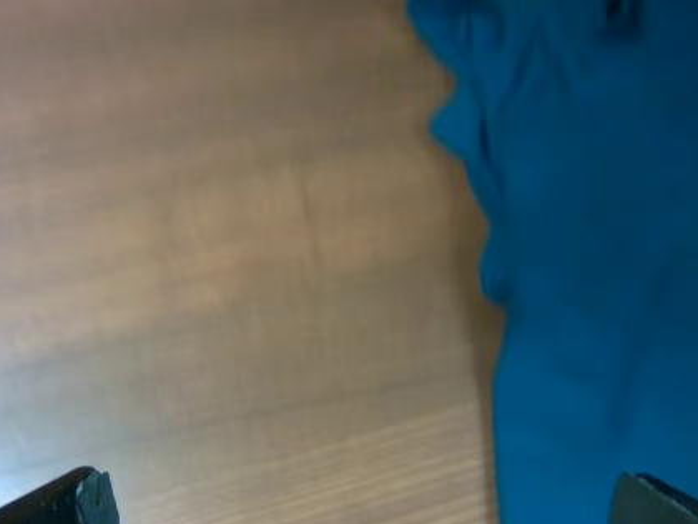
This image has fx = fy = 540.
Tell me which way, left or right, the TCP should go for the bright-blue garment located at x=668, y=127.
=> right
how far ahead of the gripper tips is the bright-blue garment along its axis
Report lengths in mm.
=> 369
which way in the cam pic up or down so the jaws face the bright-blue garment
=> up
